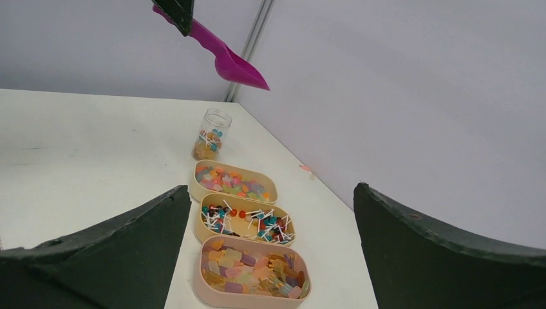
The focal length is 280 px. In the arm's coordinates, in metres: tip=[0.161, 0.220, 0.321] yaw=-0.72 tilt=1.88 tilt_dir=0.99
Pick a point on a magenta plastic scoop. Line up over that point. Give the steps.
Magenta plastic scoop: pixel (235, 70)
Where the gripper would land: below the image
Error right in the image: about -0.046 m
Error up in the image: about 0.351 m
Image right, in the arm's axes = (cos(yaw), sin(yaw)) = (cos(-0.72), sin(-0.72)) = (0.752, -0.659)
Image up, in the arm's axes = (-sin(yaw), cos(yaw)) = (0.659, 0.752)
Move = error right * image right + error up * image up = -0.046 * (0.752, -0.659) + 0.351 * (0.659, 0.752) = (0.197, 0.294) m
Goal = tip + move = (0.161, 0.220) + (0.197, 0.294) = (0.358, 0.514) m
Length of the move = sqrt(0.197^2 + 0.294^2) = 0.354 m
Already lined up (within 0.02 m)? 0.354 >= 0.02, so no
